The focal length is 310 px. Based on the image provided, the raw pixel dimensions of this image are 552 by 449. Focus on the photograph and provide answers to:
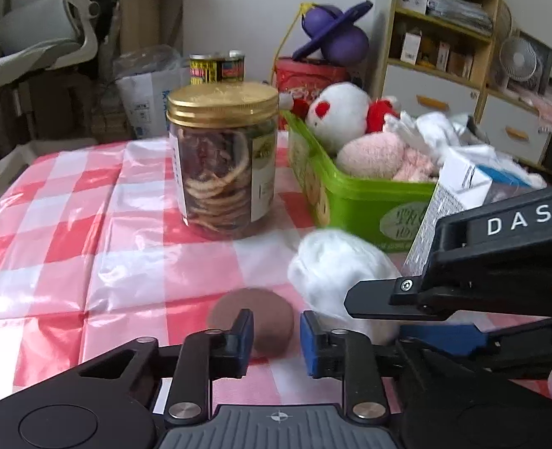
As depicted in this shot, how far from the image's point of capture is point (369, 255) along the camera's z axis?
6.51 inches

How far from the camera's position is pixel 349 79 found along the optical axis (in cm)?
108.1

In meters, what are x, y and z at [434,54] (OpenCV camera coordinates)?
(0.595, -0.657, 0.950)

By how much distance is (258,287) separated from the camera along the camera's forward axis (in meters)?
0.21

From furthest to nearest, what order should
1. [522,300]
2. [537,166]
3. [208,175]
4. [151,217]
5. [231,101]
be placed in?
[537,166]
[151,217]
[208,175]
[231,101]
[522,300]

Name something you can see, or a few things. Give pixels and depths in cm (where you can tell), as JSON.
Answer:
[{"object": "bench", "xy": [69, 232], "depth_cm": 23.9}, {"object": "brown sole", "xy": [267, 319]}, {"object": "jar", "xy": [220, 161], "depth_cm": 21.0}]

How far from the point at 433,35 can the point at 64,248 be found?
1.28 meters

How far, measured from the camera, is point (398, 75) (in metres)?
0.90

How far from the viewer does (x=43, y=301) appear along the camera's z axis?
0.18m

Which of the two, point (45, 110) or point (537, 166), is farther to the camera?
point (45, 110)

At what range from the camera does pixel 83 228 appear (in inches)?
9.60

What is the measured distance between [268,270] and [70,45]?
1.03 meters

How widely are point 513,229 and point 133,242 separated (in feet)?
0.81

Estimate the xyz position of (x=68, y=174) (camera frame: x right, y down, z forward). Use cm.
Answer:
(-25.7, -6.6, 32.3)

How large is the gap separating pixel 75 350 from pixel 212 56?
260 millimetres

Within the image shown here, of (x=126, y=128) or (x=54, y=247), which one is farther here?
(x=126, y=128)

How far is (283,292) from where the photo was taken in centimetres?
20.5

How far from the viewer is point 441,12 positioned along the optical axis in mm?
727
